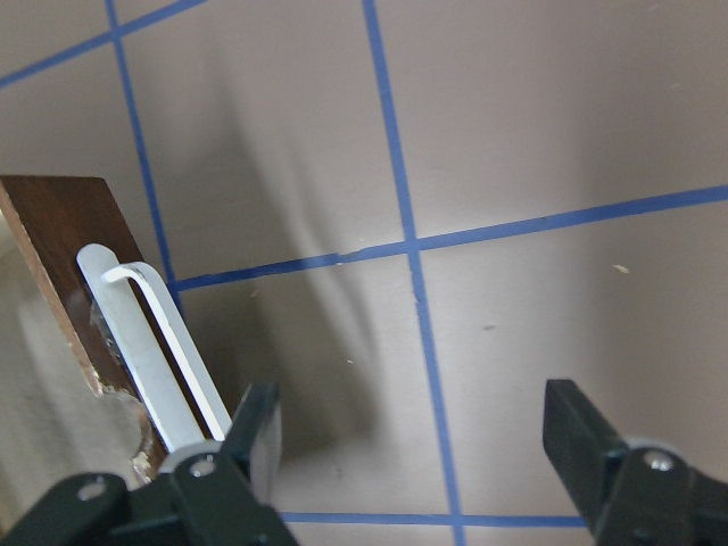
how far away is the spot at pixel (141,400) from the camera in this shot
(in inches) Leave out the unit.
11.8
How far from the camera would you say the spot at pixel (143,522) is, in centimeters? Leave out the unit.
9.6
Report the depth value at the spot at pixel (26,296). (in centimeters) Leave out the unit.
37.9
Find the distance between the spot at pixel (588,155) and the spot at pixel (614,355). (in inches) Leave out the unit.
5.3
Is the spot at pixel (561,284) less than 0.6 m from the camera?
Yes.
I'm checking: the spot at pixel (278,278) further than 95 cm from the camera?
No.
